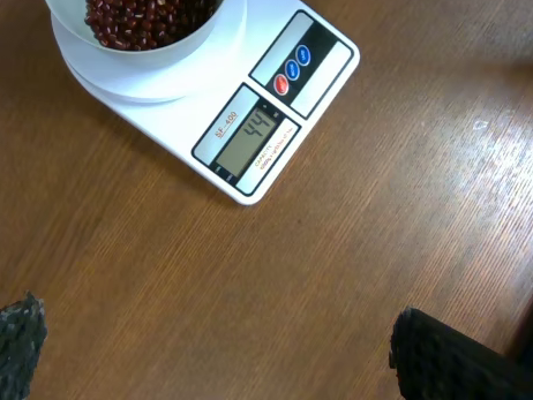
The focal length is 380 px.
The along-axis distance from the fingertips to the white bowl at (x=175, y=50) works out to eighteen centimetres.
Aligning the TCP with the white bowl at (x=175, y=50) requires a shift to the left.
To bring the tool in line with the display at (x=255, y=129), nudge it right.
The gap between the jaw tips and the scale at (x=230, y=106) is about twenty-one centimetres.
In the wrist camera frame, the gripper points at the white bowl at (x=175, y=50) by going up.
